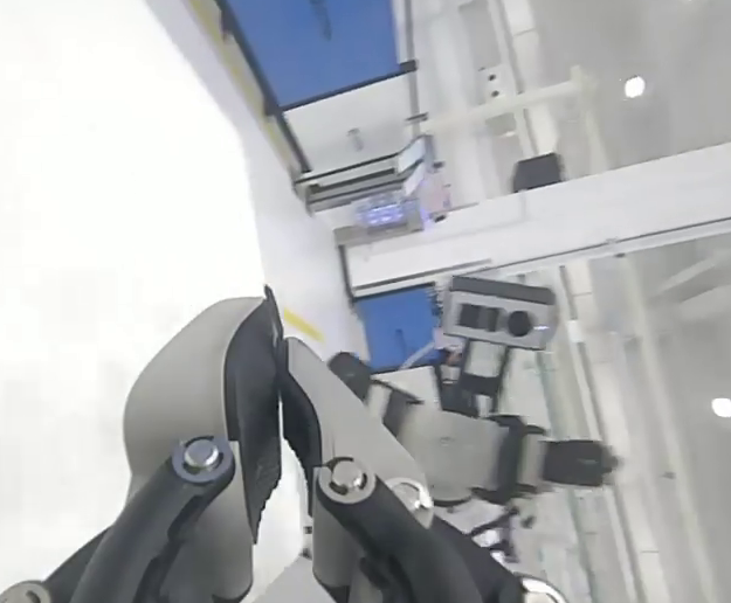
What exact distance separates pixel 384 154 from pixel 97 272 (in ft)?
10.606

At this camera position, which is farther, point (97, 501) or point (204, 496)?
point (97, 501)

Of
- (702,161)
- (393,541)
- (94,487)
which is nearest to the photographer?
(393,541)

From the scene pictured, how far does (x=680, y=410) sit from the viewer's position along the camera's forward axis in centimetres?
440.0

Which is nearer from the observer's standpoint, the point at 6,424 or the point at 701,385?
the point at 6,424

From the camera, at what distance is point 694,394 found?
4.261 meters

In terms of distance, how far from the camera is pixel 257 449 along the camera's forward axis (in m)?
0.105

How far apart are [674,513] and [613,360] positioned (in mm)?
1188

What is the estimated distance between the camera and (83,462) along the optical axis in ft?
0.923

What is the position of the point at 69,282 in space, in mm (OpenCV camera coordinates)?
(-187, -12, 295)

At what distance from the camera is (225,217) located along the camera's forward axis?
2.139 feet

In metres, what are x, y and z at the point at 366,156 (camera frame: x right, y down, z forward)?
(-0.038, -0.918, 3.348)

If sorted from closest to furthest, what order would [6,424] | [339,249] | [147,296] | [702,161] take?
[6,424]
[147,296]
[702,161]
[339,249]

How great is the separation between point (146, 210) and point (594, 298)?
4.674m

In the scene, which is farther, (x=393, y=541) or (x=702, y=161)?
(x=702, y=161)

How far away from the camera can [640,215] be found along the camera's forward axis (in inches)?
119.12

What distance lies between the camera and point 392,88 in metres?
2.661

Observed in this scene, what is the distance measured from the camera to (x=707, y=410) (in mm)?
4164

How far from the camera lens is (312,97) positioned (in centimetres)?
255.4

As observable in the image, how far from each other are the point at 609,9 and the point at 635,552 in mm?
4104

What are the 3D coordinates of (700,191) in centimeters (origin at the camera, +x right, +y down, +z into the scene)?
(156.0, -53.9, 294.2)

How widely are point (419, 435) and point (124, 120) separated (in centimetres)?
33.7

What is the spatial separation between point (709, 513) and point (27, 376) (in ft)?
16.320
